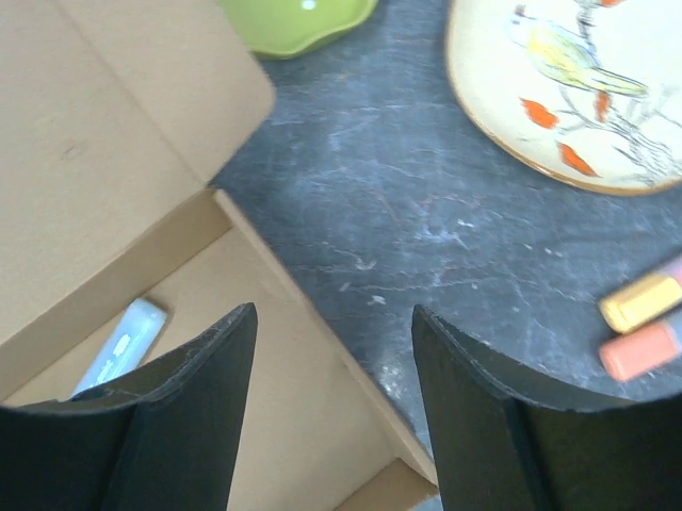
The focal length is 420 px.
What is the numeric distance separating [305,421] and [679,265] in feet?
0.837

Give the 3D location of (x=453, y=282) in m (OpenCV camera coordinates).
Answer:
(0.074, 0.017, 0.269)

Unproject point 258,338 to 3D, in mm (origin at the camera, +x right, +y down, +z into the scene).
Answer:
(-50, 51, 261)

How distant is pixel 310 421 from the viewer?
0.256 m

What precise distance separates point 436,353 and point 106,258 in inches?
6.68

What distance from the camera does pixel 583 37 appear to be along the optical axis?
0.279 meters

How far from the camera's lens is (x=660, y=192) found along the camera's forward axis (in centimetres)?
27.8

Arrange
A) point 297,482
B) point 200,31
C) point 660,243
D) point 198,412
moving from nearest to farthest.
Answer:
point 198,412 → point 200,31 → point 297,482 → point 660,243

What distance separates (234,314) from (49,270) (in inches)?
4.97

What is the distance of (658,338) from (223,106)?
283 millimetres

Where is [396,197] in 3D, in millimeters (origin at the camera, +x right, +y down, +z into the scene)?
(38, -39, 274)

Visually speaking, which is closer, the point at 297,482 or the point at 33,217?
the point at 33,217

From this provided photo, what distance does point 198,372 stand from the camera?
0.089 m

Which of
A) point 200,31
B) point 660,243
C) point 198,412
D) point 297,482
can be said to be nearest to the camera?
point 198,412

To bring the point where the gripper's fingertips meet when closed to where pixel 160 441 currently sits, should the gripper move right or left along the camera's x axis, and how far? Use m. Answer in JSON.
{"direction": "left", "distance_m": 0.028}

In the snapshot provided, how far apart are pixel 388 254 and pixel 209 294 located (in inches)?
4.60

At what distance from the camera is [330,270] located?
26.8 cm

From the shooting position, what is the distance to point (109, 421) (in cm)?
5.5

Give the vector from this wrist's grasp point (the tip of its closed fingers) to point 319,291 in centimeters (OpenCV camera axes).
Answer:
(-1.1, 0.1, 11.8)

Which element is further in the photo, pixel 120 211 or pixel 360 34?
pixel 360 34

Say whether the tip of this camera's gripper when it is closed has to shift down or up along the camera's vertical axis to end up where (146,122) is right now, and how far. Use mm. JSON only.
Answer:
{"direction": "up", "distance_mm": 84}

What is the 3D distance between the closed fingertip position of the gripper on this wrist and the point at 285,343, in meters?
0.121

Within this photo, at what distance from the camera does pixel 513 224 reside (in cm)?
27.4

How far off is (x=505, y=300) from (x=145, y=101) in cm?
23.5

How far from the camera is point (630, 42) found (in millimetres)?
279

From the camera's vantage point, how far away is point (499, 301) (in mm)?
269

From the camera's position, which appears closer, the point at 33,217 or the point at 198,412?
the point at 198,412
